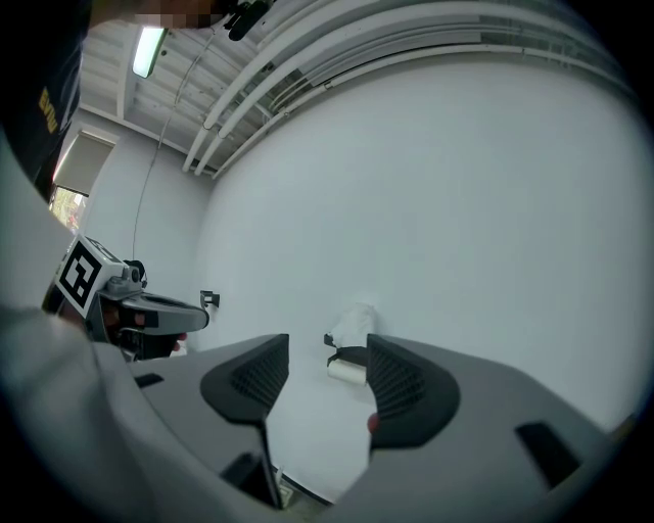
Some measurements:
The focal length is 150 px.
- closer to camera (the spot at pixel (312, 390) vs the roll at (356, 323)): roll at (356, 323)
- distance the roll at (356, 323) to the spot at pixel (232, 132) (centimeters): 226.4
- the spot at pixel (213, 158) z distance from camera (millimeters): 1645
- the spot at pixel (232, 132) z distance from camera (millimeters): 1340
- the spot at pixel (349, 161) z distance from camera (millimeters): 558
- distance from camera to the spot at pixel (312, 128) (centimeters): 76.8
